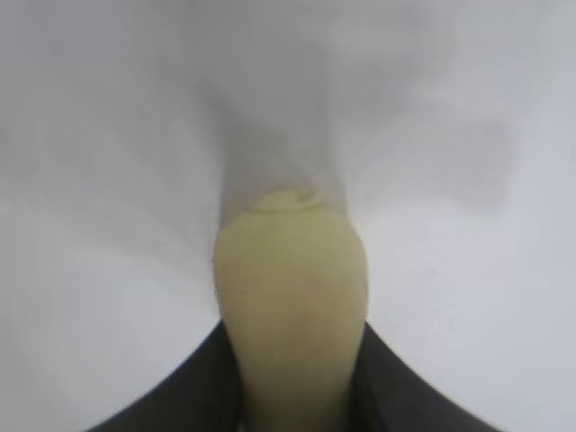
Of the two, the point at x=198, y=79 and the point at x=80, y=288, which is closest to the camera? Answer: the point at x=198, y=79
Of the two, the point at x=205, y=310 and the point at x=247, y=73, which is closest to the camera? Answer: the point at x=247, y=73
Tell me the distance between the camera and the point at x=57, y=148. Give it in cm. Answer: 12.0 centimetres
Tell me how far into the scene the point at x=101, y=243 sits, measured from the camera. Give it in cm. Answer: 13.1 centimetres
